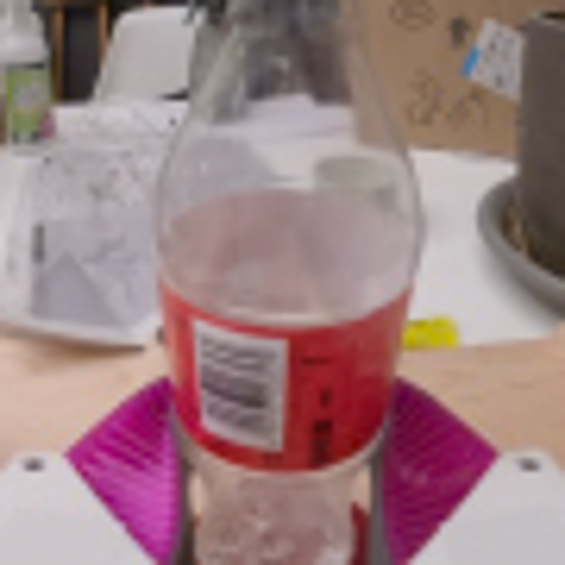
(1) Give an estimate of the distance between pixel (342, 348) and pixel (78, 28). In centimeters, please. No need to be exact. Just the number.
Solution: 231
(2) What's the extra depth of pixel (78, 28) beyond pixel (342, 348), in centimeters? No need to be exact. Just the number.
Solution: 188
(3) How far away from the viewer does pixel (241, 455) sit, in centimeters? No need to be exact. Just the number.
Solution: 11
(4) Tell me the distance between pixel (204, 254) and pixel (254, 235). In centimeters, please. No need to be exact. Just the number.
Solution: 1
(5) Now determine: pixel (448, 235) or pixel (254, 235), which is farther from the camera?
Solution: pixel (448, 235)
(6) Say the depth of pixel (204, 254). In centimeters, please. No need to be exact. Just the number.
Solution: 9
